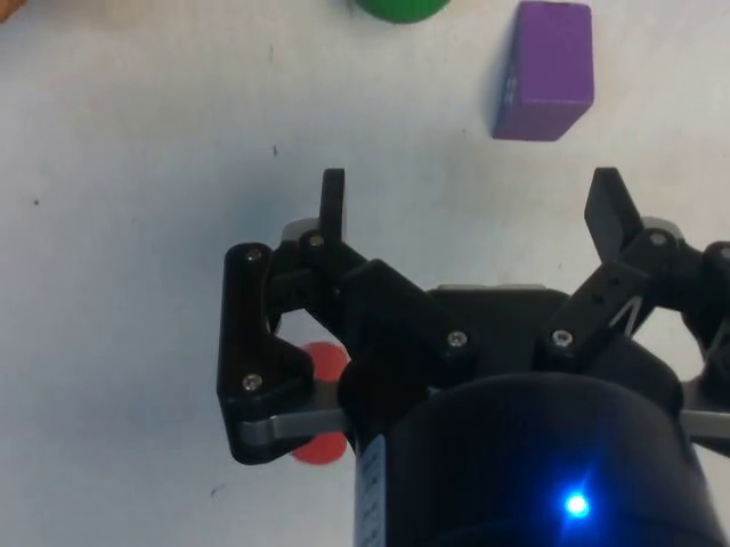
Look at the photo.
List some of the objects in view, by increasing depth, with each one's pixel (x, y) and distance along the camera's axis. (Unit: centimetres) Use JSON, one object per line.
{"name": "purple block", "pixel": [549, 86], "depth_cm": 26.6}
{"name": "red object", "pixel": [330, 360], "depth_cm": 37.4}

